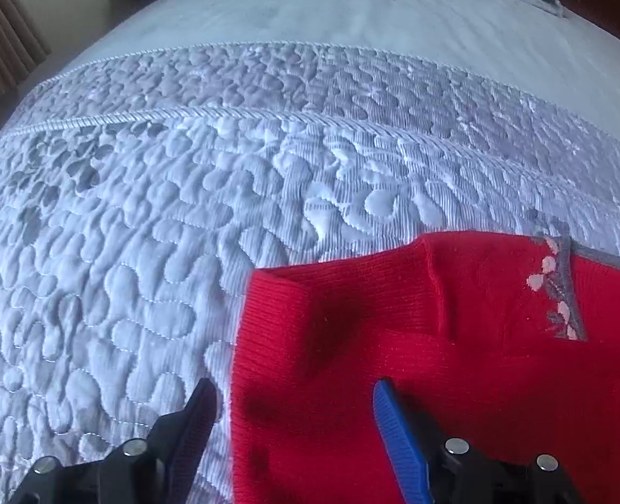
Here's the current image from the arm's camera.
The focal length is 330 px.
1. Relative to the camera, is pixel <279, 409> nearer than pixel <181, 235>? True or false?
True.
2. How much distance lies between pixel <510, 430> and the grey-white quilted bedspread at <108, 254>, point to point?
Roughly 23.1 cm.
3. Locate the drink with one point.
I can't find the drink in this picture.
